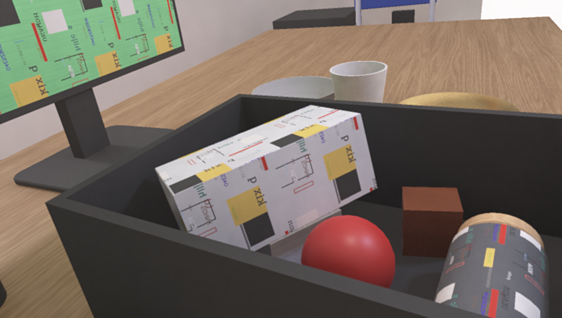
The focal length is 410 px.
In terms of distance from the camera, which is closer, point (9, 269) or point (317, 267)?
point (317, 267)

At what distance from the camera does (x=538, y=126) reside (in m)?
0.353

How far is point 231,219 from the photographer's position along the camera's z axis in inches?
12.64

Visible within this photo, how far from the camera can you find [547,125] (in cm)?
35.0

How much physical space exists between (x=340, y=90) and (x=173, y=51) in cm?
37.1

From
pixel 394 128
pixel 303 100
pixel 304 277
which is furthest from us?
pixel 303 100

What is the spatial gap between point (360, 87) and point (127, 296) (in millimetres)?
433

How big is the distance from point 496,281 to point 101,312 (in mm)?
305

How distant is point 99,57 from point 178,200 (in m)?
0.458

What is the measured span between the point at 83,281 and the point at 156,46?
534 mm

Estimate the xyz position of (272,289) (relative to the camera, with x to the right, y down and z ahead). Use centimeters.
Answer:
(-0.4, 7.0, 22.3)

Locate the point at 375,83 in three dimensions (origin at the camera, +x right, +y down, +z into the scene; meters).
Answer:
(0.140, -0.112, 0.614)

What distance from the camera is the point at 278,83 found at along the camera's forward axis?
80.3 cm

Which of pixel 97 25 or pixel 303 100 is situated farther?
pixel 97 25

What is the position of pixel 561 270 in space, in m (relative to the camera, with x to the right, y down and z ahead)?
(0.236, 0.094, 0.349)

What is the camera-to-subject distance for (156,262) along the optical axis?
269 millimetres

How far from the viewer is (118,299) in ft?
1.056

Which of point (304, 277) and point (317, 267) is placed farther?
point (317, 267)

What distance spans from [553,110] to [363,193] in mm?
467

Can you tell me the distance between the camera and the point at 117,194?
0.356 m

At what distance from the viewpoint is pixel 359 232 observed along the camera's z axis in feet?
1.016

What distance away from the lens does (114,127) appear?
0.783m

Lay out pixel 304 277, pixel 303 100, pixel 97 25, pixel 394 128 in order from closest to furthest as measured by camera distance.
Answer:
pixel 304 277 < pixel 394 128 < pixel 303 100 < pixel 97 25
